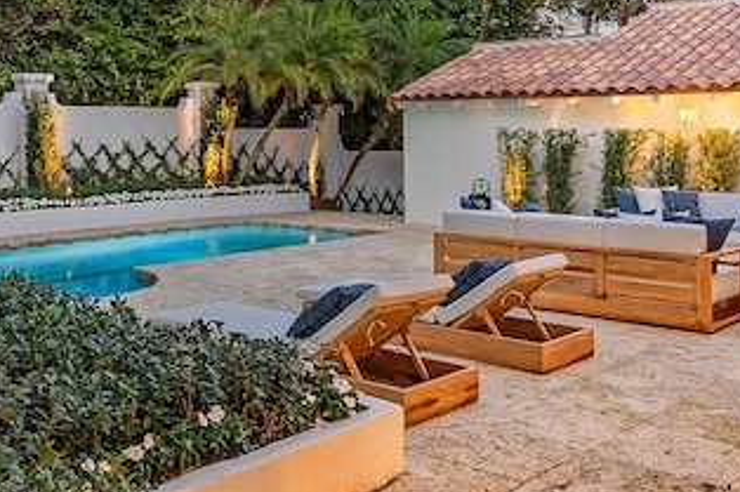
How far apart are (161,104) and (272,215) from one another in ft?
14.5

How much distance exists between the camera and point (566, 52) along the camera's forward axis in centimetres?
1691

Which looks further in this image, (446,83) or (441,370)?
(446,83)

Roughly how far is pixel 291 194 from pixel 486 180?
5.01 metres

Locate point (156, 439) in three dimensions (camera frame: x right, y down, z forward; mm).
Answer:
(-852, 765, 3545)

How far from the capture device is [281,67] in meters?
17.2

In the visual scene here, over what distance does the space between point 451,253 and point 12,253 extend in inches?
293

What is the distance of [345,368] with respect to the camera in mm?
5652

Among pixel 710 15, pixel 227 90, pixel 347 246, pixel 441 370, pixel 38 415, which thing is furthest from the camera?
pixel 227 90

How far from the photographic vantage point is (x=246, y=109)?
68.7 feet

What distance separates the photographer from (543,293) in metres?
9.08

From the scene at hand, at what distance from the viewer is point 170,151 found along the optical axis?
19358mm

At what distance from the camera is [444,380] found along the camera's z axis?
566 centimetres

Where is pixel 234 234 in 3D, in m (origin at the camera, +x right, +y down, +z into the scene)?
(-2.58, -0.22, 16.70)

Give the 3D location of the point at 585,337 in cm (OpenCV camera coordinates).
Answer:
(160, 67, 716)

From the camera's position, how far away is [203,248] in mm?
15095

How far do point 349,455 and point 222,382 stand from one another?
2.24 feet

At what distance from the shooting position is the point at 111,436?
345 centimetres

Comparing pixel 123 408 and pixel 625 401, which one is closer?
pixel 123 408

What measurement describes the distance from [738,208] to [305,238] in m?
6.90

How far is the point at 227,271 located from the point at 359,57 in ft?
26.4

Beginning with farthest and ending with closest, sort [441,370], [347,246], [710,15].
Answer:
[710,15]
[347,246]
[441,370]

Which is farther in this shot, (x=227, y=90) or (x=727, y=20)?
(x=227, y=90)
